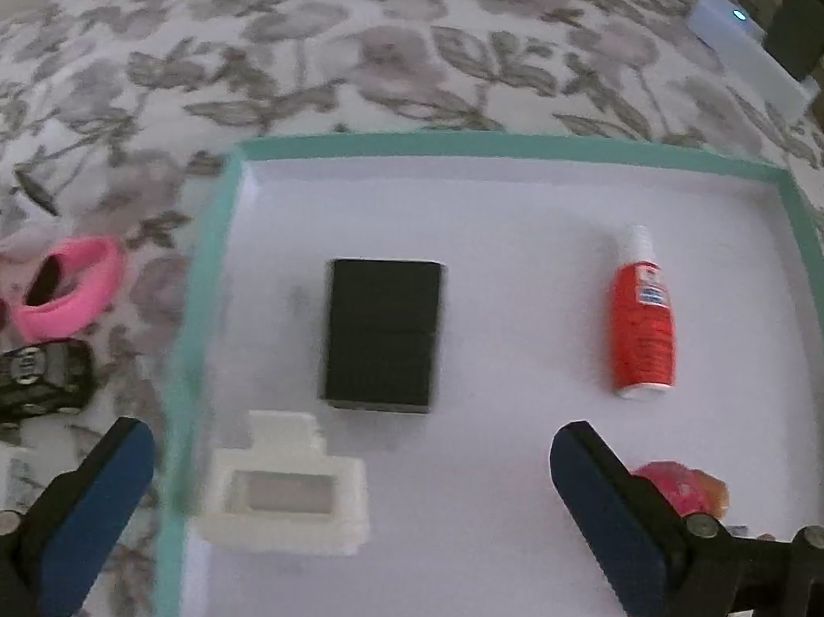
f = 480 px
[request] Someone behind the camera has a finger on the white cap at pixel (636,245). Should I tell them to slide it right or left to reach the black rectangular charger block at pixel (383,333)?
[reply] Left.
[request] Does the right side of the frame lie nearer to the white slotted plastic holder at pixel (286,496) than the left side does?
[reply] No.
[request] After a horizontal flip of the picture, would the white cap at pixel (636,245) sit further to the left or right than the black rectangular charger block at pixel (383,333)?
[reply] Left.
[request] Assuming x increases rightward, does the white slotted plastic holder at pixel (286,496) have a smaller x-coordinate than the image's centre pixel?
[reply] Yes.
